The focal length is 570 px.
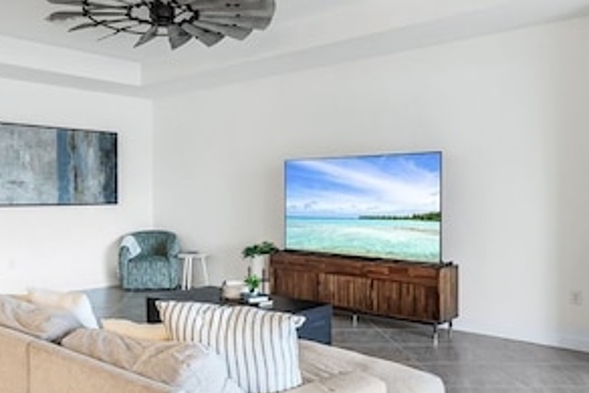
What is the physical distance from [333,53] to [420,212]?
172 centimetres

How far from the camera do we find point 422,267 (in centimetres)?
484

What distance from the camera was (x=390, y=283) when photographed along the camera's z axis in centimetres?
498

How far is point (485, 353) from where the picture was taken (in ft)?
15.0

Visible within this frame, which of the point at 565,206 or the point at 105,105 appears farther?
the point at 105,105

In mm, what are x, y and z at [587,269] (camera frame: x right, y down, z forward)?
(2186, 560, 4731)

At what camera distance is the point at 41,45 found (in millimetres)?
5753

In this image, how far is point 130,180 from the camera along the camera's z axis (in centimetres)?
746

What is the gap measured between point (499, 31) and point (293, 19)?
68.0 inches

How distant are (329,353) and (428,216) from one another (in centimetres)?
245

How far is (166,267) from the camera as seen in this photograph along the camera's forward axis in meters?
6.90

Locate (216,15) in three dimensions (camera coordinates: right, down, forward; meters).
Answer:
(-0.51, -1.15, 3.60)

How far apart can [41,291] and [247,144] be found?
4220 mm

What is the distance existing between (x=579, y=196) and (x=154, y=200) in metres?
5.09

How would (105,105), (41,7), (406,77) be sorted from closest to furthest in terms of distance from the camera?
(41,7) → (406,77) → (105,105)

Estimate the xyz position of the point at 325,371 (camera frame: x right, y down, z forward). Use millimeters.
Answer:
(116, 744, 2450)

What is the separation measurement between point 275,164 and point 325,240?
1303 millimetres

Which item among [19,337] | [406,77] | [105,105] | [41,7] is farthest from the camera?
[105,105]

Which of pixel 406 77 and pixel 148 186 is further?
pixel 148 186

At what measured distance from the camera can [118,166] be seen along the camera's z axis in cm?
729

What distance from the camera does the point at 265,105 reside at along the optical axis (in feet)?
21.4

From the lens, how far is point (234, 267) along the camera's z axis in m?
6.86
